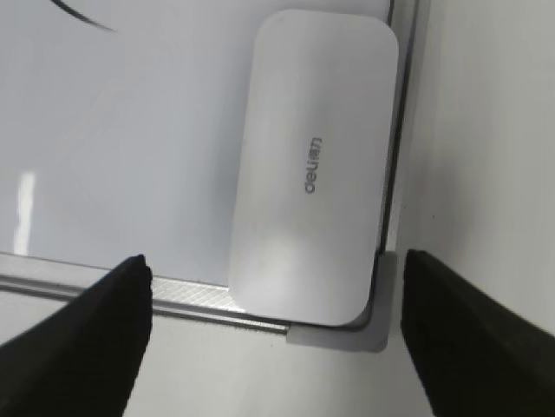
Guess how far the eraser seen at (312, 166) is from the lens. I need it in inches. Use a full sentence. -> The camera sees the eraser seen at (312, 166) at a depth of 7.5 inches.
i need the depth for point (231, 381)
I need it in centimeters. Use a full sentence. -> The estimated depth of point (231, 381) from the camera is 21.9 centimeters.
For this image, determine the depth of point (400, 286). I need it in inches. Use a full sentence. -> The camera is separated from point (400, 286) by 8.4 inches.
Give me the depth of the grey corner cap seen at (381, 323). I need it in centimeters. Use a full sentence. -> The grey corner cap seen at (381, 323) has a depth from the camera of 20.2 centimeters.
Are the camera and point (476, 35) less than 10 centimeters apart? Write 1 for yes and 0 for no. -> 0
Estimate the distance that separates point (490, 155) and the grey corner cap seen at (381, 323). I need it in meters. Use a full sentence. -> Point (490, 155) and the grey corner cap seen at (381, 323) are 0.099 meters apart.
